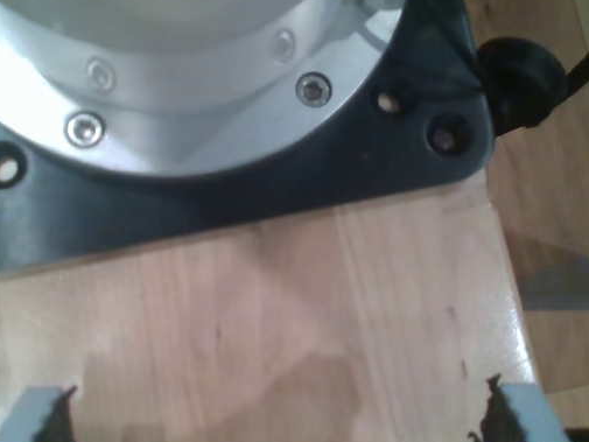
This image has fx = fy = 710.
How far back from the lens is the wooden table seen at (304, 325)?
Depth: 0.180 m.

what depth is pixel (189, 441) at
About 0.174 m.

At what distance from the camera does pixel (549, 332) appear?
It's 0.888 m away.

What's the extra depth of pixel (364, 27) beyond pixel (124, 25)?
Depth difference is 0.047 m.

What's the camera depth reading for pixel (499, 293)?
Depth: 0.186 m.

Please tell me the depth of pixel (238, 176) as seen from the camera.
About 0.179 m.

